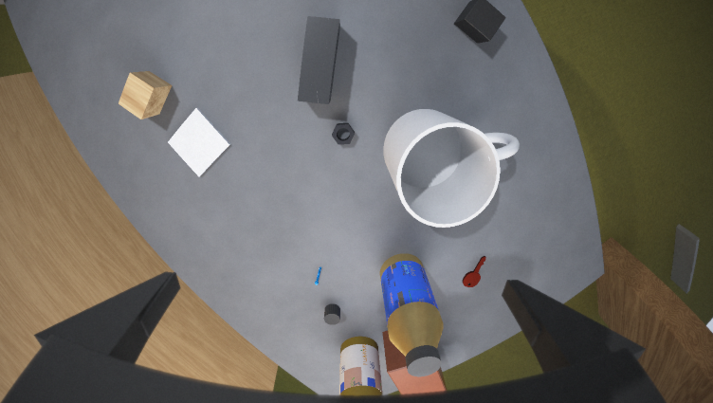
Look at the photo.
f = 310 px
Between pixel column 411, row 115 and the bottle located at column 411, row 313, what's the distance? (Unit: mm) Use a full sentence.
The vector from pixel column 411, row 115 to the bottle located at column 411, row 313 has a length of 181 millimeters.
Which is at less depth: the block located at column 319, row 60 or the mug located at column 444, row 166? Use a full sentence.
Between the block located at column 319, row 60 and the mug located at column 444, row 166, the one more in the foreground is the block.
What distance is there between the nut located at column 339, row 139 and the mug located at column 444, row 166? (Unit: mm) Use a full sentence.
Taking depth into account, the nut located at column 339, row 139 and the mug located at column 444, row 166 are 111 millimeters apart.
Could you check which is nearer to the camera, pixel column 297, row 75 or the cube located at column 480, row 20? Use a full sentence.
Of pixel column 297, row 75 and the cube located at column 480, row 20, the camera is closer to the cube located at column 480, row 20.
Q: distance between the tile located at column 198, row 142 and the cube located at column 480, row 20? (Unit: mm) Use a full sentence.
The actual distance between the tile located at column 198, row 142 and the cube located at column 480, row 20 is close to 301 millimeters.
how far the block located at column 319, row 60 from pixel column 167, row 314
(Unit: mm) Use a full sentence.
The distance of the block located at column 319, row 60 from pixel column 167, row 314 is about 574 millimeters.
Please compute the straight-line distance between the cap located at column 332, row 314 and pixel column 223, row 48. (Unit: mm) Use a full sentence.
The direct distance between the cap located at column 332, row 314 and pixel column 223, row 48 works out to 326 millimeters.
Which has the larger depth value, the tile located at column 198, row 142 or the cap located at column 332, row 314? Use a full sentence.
Depth comparison of the tile located at column 198, row 142 and the cap located at column 332, row 314: the farther is the cap.
